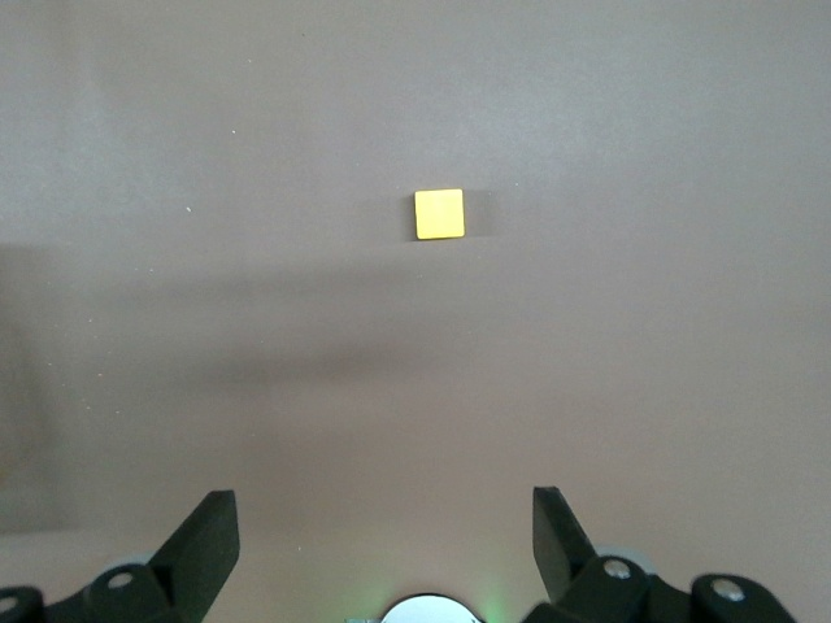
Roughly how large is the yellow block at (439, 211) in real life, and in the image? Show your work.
Physical span ≈ 4.9 cm
Edge pixels: (438, 189), (441, 237)
Span in pixels = √((441 - 438)² + (237 - 189)²) = 48 px
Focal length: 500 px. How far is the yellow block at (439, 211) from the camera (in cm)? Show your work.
Distance from the camera = focal length × physical span / span in pixels = 500 × 4.9 / 48 = 51.0 cm
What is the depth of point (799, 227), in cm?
56.1
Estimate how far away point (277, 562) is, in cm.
68.7
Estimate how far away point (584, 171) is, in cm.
55.5
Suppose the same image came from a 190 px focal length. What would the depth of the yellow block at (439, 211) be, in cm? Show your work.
Distance from the camera = focal length × physical span / span in pixels = 190 × 4.9 / 48 = 19.4 cm
